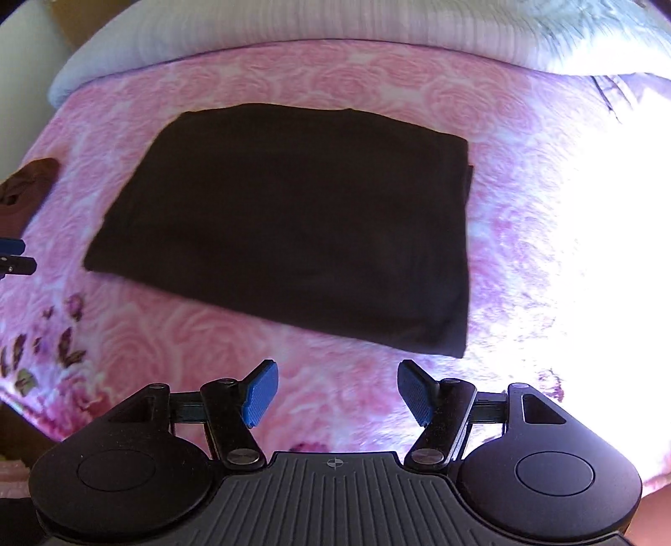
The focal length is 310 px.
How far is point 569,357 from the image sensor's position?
301 mm

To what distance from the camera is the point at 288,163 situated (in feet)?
1.29

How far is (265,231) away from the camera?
35.7 cm

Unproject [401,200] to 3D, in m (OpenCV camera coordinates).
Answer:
(0.077, -0.114, 0.371)

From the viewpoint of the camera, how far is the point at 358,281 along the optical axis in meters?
0.33

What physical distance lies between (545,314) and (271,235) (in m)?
0.34

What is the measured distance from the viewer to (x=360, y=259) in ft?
1.12

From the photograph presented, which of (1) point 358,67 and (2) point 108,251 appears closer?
(2) point 108,251

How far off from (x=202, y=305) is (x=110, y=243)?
0.594ft

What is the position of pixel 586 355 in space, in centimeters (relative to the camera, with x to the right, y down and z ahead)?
(31.1, 7.9, 29.9)

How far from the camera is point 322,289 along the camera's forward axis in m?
0.33

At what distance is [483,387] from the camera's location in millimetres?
295

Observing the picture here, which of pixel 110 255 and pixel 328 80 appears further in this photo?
pixel 328 80

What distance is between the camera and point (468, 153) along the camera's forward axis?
0.41 m

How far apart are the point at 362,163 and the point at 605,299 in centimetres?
39.5

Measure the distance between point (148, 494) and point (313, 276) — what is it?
11.78 inches

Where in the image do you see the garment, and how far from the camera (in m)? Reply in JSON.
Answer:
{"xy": [302, 219], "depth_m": 0.363}

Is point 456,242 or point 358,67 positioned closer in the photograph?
point 456,242
